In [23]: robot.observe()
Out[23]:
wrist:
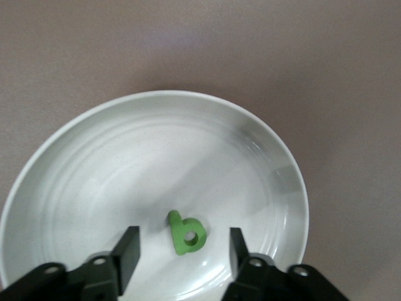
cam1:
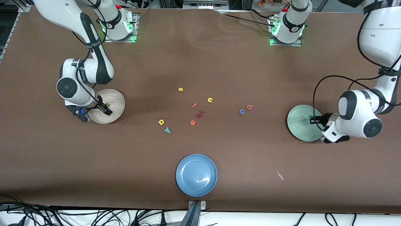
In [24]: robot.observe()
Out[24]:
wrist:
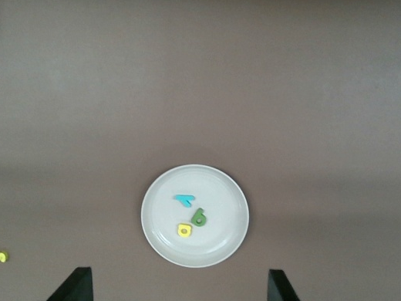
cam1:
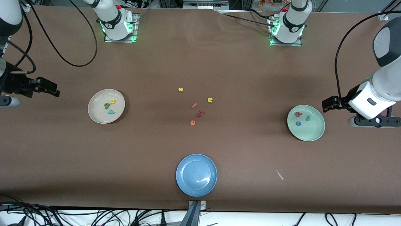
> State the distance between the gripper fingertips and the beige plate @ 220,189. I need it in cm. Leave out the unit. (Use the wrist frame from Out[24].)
39.5
